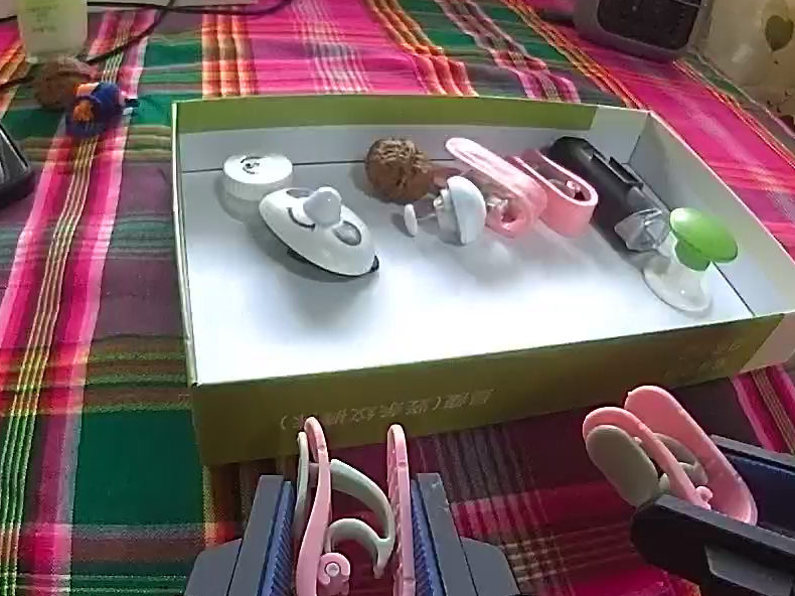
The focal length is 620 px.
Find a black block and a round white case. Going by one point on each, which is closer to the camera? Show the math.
Black block: pixel (600, 181), depth ≈ 25.5 cm
Round white case: pixel (317, 234), depth ≈ 20.2 cm
Compare the depths: 20.2 < 25.5
Closer to the camera: round white case
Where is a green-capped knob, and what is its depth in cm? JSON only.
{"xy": [695, 250], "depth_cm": 21.3}
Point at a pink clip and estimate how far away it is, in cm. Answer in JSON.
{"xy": [347, 547], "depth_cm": 12.2}
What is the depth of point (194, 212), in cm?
23.5
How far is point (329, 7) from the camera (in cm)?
42.8
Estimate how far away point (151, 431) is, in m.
0.172
